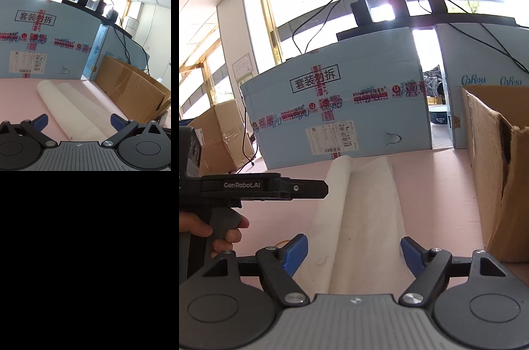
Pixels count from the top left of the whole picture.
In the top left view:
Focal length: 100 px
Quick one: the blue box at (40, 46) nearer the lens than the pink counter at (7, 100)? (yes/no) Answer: No.
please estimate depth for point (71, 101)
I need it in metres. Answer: 0.279 m.
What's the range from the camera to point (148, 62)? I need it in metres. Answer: 1.731 m.
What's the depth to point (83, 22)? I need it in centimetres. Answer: 30.3 cm.
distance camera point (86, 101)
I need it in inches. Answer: 11.9 in.
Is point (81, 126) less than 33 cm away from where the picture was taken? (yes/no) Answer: Yes.
